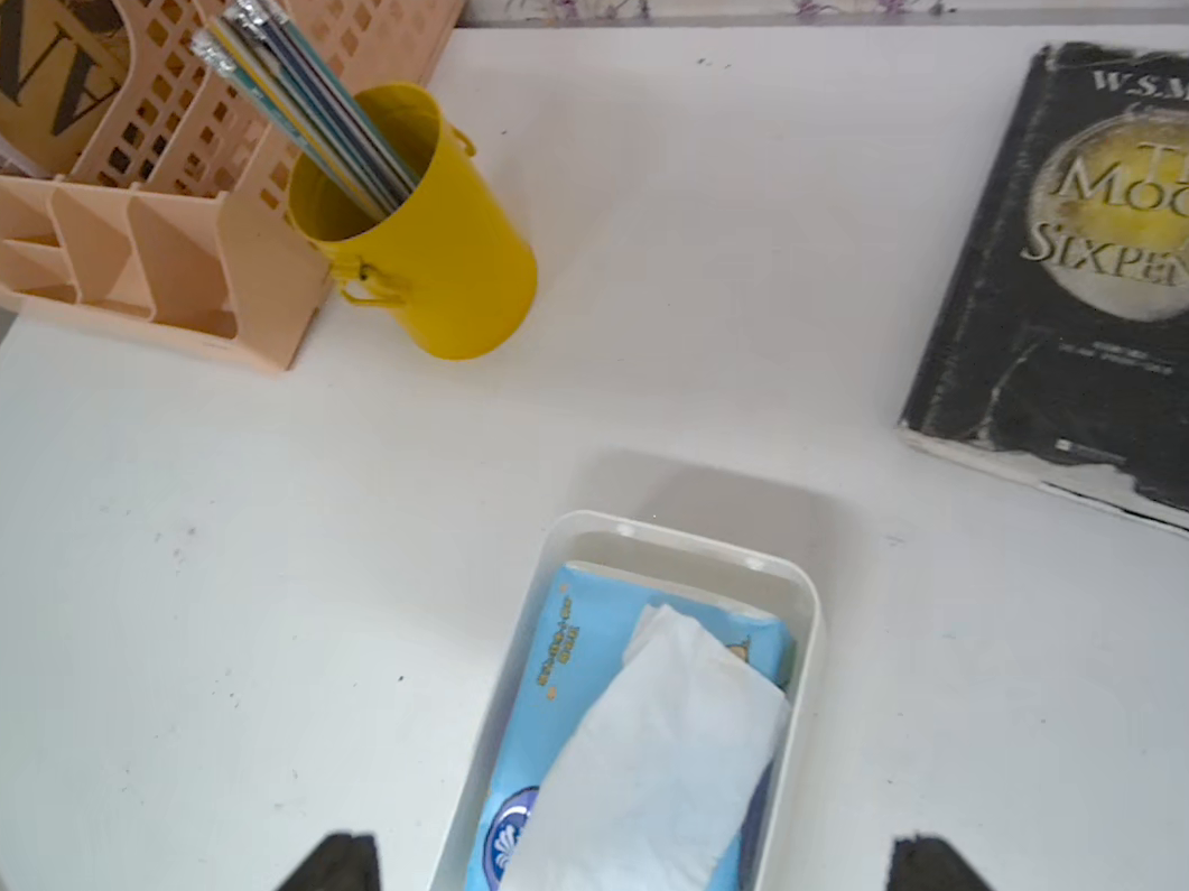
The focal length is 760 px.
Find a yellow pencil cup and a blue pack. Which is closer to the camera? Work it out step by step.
Yellow pencil cup: pixel (443, 262), depth ≈ 39.5 cm
Blue pack: pixel (592, 603), depth ≈ 31.8 cm
Compare the depths: 31.8 < 39.5
Answer: blue pack
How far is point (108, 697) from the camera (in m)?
0.457
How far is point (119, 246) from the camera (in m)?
0.545
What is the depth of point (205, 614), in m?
0.456
